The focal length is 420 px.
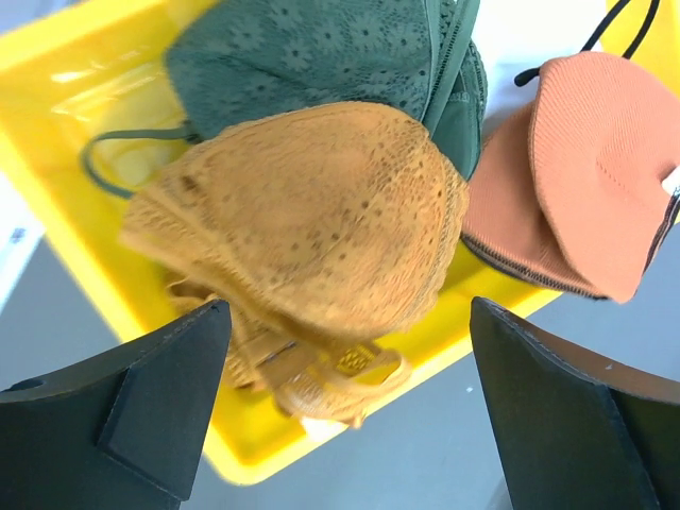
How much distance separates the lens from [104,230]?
213 mm

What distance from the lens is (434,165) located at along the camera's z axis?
0.18 meters

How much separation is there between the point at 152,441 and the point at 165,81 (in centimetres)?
20.7

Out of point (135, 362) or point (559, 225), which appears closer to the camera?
point (135, 362)

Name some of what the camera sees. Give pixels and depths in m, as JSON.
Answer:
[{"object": "orange-yellow bra", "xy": [309, 213], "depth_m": 0.168}, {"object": "dark green cloth", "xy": [320, 64], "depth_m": 0.201}]

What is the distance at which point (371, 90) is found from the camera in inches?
7.57

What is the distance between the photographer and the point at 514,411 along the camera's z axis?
4.26 inches

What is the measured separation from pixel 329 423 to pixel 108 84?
22.0cm

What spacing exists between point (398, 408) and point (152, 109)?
0.872ft

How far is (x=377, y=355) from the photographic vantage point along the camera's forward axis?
23.4 cm

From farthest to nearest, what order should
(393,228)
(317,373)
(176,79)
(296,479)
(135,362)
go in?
1. (296,479)
2. (317,373)
3. (176,79)
4. (393,228)
5. (135,362)

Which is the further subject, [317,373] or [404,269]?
[317,373]

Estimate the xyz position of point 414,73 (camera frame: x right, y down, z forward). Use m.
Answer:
(0.032, -0.083, 0.190)

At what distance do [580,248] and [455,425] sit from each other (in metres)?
0.19

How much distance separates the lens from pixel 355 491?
325 mm

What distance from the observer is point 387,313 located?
0.655 feet

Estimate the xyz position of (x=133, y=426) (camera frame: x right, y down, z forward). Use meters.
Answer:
(-0.044, 0.035, 0.084)

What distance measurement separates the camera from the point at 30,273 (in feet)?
0.80
